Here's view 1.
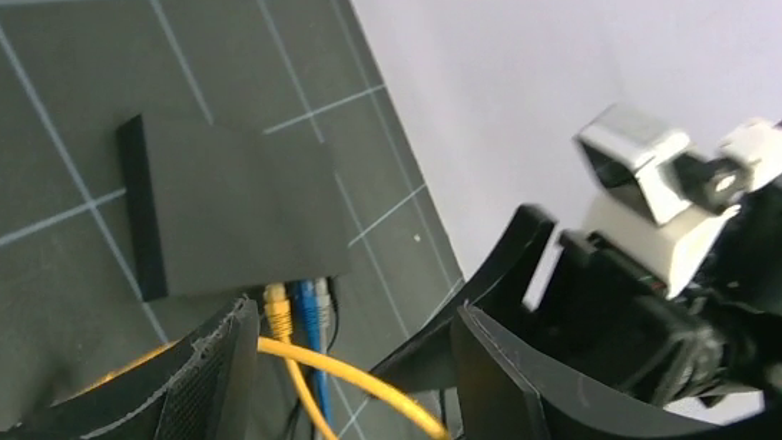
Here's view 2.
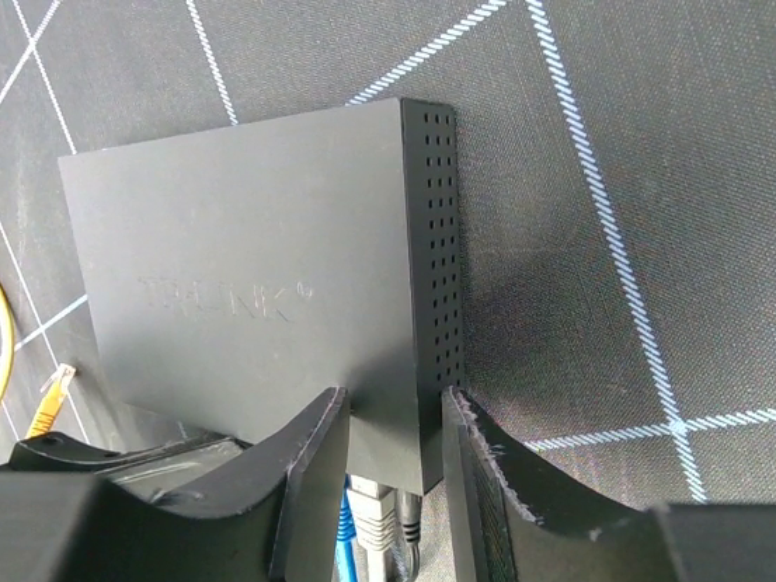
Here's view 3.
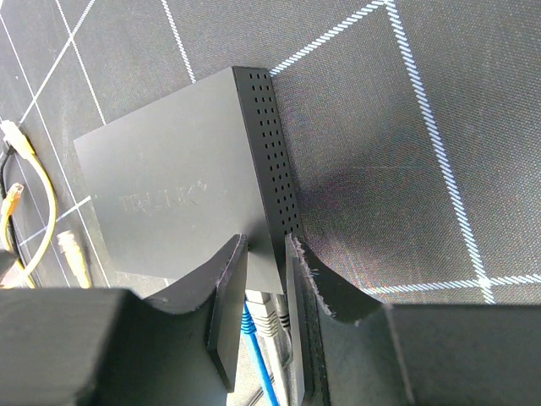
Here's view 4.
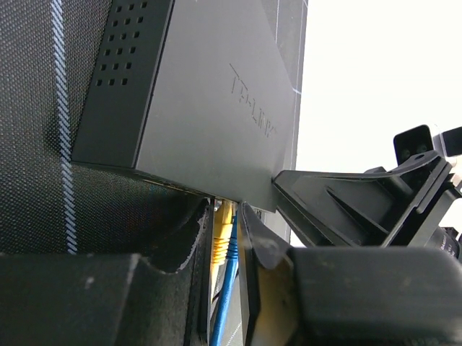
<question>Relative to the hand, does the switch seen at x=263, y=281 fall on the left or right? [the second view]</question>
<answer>The switch seen at x=263, y=281? left.</answer>
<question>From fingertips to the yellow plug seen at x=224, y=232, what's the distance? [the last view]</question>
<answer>That's about 0.5 inches.</answer>
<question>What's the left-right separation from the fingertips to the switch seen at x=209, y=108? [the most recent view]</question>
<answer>0.2 inches left to line up with the switch seen at x=209, y=108.</answer>
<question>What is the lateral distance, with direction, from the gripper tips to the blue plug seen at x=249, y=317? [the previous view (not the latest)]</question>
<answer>My estimate is 0.4 inches left.</answer>
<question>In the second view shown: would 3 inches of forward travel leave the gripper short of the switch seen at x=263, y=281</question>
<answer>No</answer>
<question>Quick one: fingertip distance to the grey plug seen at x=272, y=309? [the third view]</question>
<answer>The fingertips are 1.7 inches from the grey plug seen at x=272, y=309.</answer>
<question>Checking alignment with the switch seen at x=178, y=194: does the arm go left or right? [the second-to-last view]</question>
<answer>I'm going with left.</answer>
